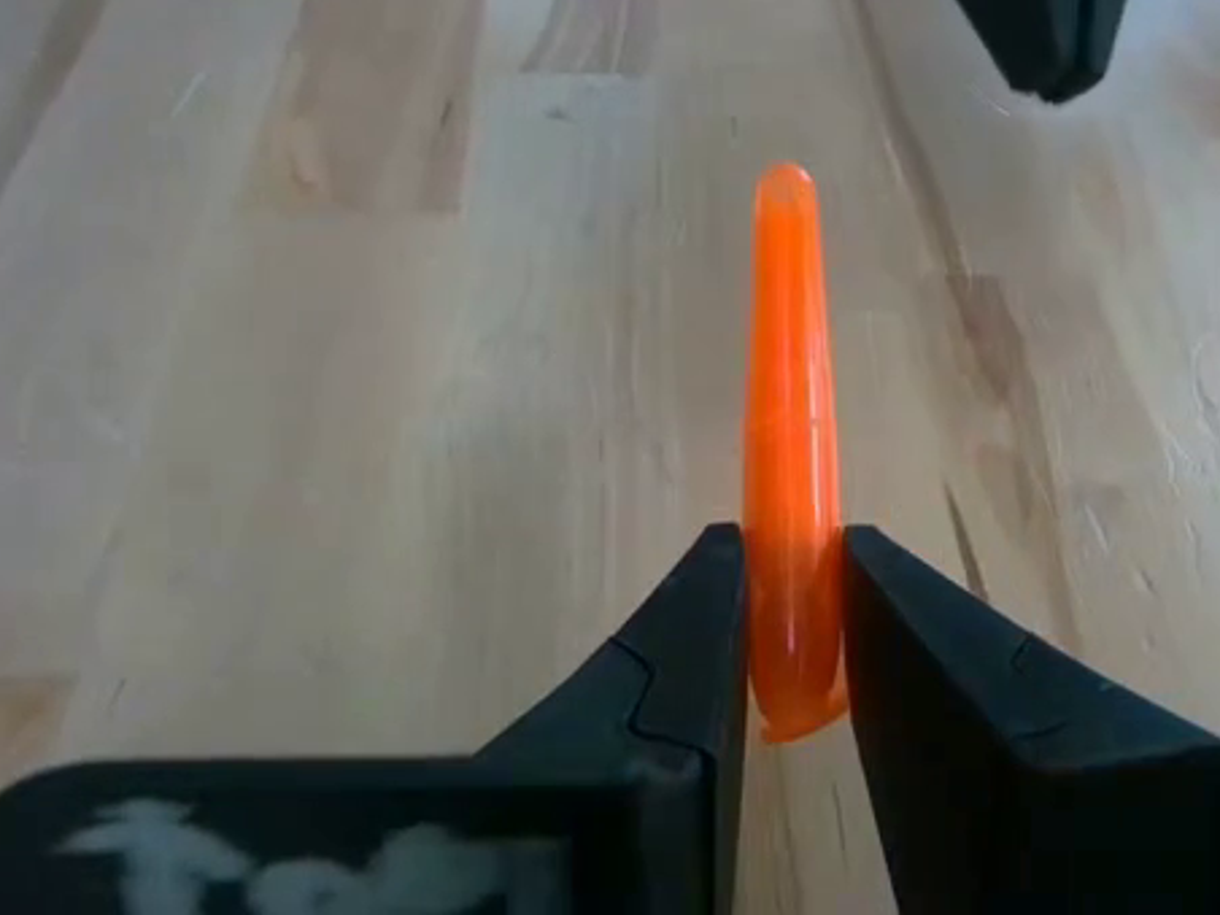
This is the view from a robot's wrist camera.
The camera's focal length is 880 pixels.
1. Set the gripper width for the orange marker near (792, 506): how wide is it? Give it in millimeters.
12 mm
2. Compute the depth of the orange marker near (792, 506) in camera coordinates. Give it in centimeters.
11.2 cm
